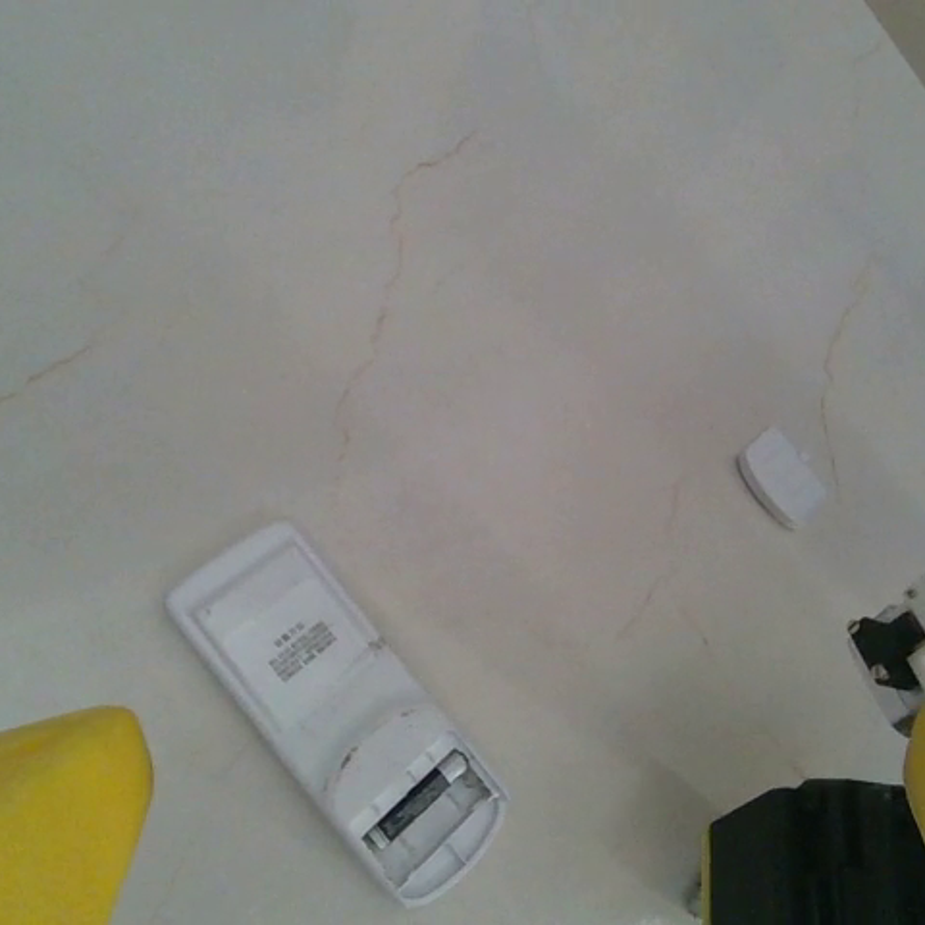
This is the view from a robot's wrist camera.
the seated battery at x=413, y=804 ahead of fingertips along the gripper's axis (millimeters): 121
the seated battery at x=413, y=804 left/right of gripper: left
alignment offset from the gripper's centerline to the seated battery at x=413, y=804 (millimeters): left by 39, then down by 156
